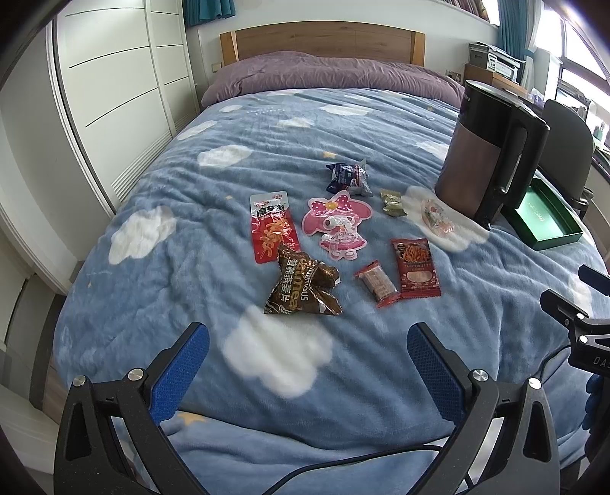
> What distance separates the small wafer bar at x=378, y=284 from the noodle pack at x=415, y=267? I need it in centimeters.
approx 6.0 centimeters
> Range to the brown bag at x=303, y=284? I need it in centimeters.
It's roughly 25.5 centimeters from the lens.
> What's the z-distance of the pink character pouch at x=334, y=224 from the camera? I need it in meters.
Looks like 0.329 meters.
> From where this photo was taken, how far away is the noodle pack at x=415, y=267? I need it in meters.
0.279 meters, roughly.
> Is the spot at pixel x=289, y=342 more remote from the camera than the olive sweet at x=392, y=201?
Nope.
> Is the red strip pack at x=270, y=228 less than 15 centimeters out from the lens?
Nope.
